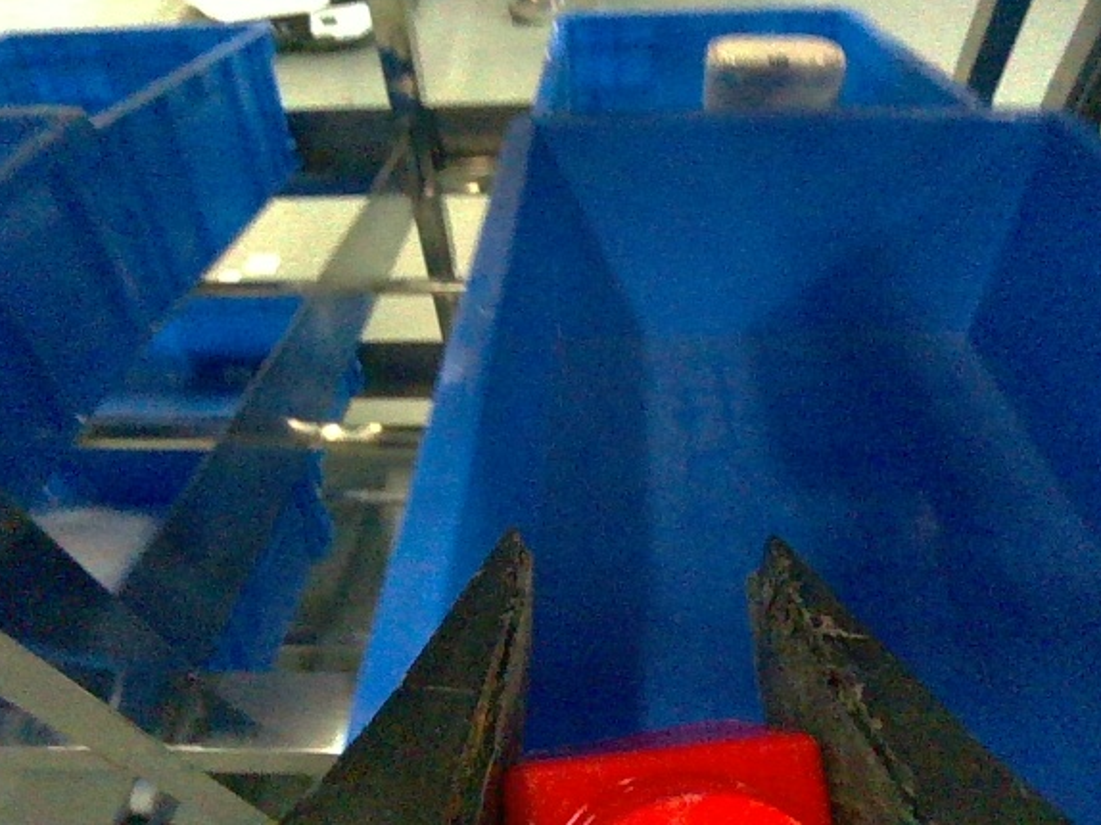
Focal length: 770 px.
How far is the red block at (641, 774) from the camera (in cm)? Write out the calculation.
Physical span ≈ 3.2 cm
Opposite edges: (507, 774), (825, 774)
Span in pixels = 825 - 507 = 318 px
Distance = focal length * physical span / span in pixels = 770 * 3.2 / 318 = 7.7 cm
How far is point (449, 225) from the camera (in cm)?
98.6
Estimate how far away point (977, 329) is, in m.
0.565
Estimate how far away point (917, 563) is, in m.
0.431
